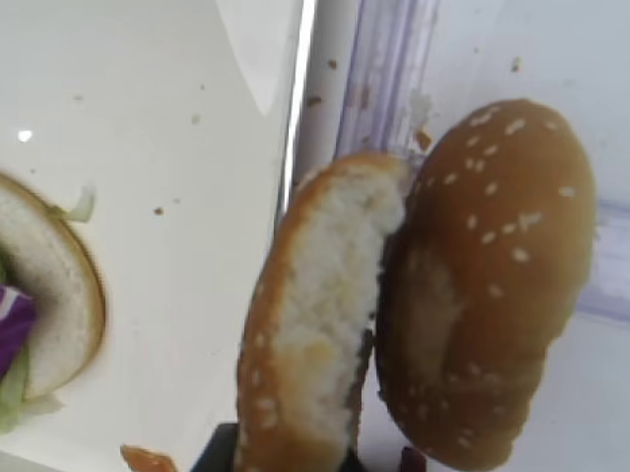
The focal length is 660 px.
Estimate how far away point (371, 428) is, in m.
0.233
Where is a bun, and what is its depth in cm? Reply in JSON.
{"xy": [486, 274], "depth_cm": 12.0}
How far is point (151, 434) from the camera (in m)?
0.265
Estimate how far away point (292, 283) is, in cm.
9.0
